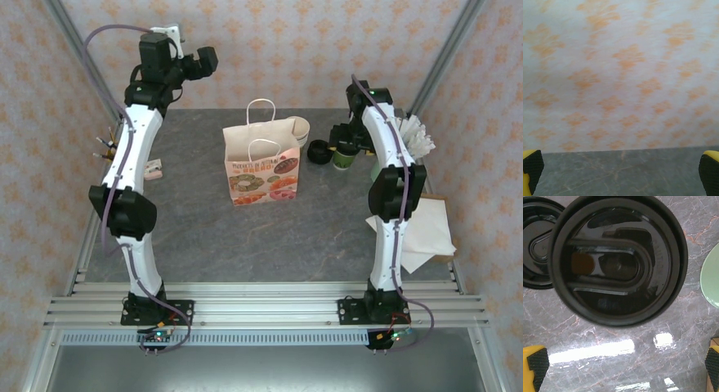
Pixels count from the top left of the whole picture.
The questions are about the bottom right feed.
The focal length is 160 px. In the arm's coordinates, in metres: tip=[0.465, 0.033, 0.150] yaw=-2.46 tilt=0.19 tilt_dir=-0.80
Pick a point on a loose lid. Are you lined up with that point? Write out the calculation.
Loose lid: at (526, 241)
Where the gripper would land: (628, 293)
Gap right in the picture ≈ -0.109 m
Gap up in the picture ≈ 0.068 m
Picture right, in the arm's axes = (cos(yaw), sin(yaw)) = (cos(-2.46), sin(-2.46)) = (-0.777, -0.630)
Picture up, in the arm's axes = (-sin(yaw), cos(yaw)) = (0.630, -0.777)
Move = gap right × picture right + gap up × picture up = -0.109 × (-0.777, -0.630) + 0.068 × (0.630, -0.777) = (0.128, 0.016) m
Goal = tip + move = (0.465, 0.033) + (0.128, 0.016) = (0.593, 0.049) m
Distance to move = √(0.128² + 0.016²) = 0.129 m
Lined up (within 0.02 m)? 0.129 ≥ 0.02, so no
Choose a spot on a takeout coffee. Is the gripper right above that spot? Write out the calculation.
Takeout coffee: at (616, 261)
Where the gripper would land: (628, 293)
Gap right in the picture ≈ -0.007 m
Gap up in the picture ≈ 0.052 m
Picture right, in the arm's axes = (cos(yaw), sin(yaw)) = (cos(-2.46), sin(-2.46)) = (-0.777, -0.630)
Picture up, in the arm's axes = (-sin(yaw), cos(yaw)) = (0.630, -0.777)
Move = gap right × picture right + gap up × picture up = -0.007 × (-0.777, -0.630) + 0.052 × (0.630, -0.777) = (0.038, -0.036) m
Goal = tip + move = (0.465, 0.033) + (0.038, -0.036) = (0.503, -0.003) m
Distance to move = √(0.038² + (-0.036)²) = 0.052 m
Lined up (within 0.02 m)? 0.052 ≥ 0.02, so no
